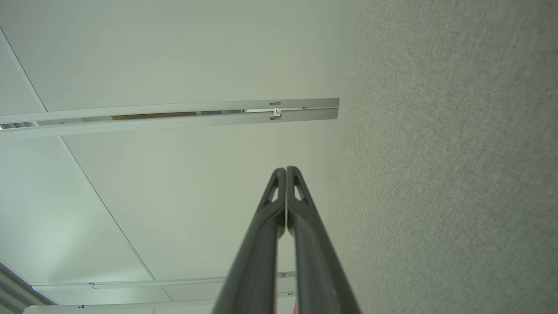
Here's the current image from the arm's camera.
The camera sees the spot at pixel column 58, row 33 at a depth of 58.0 centimetres.
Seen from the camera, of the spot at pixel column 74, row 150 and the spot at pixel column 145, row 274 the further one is the spot at pixel column 145, row 274.
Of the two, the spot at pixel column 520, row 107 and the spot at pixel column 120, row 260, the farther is the spot at pixel column 120, row 260.
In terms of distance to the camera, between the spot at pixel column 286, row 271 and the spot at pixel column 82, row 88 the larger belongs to the spot at pixel column 286, row 271.
